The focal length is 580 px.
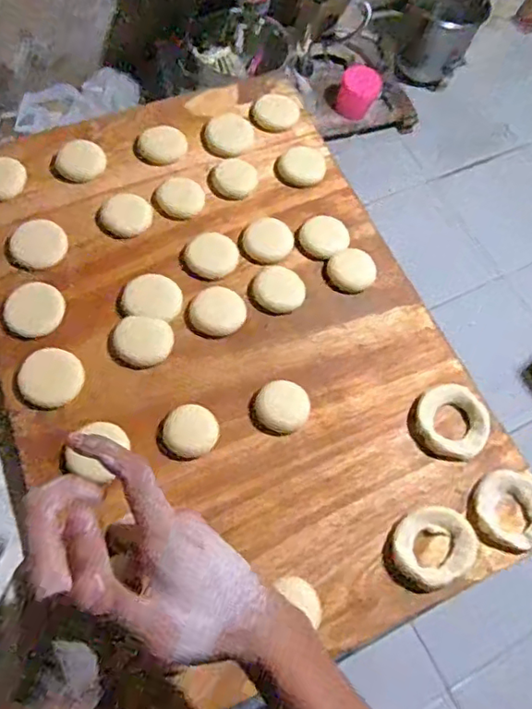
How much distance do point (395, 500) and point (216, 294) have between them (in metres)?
0.26

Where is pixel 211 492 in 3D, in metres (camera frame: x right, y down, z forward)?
(-0.048, 0.120, 0.514)

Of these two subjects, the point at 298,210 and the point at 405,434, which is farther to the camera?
the point at 298,210

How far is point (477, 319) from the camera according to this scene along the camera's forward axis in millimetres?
1811

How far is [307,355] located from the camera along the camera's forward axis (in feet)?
1.91

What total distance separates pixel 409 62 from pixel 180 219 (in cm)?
181.0

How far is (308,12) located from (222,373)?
158.2cm

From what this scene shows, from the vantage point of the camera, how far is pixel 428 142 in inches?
81.46

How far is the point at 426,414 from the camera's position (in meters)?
0.56

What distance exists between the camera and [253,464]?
53.3 cm

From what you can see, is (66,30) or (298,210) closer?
(298,210)

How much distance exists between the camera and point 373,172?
2110 millimetres

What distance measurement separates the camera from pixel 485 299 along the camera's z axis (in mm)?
1791

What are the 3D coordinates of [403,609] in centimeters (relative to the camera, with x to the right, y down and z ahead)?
(11.1, 20.7, 49.2)

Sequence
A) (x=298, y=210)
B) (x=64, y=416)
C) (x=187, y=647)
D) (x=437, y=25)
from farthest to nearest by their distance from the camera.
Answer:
(x=437, y=25), (x=298, y=210), (x=64, y=416), (x=187, y=647)

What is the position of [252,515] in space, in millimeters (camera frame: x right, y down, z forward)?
(-12, 140, 514)

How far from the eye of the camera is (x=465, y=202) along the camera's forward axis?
1.91 metres

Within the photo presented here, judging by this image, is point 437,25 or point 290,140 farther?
point 437,25

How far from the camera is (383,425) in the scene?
1.843 ft

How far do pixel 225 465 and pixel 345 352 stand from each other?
16.5 cm

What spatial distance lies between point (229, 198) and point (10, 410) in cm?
32.4

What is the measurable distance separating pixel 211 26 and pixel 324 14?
0.39 m

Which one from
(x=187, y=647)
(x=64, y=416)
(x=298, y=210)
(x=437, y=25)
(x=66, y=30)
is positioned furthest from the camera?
(x=437, y=25)
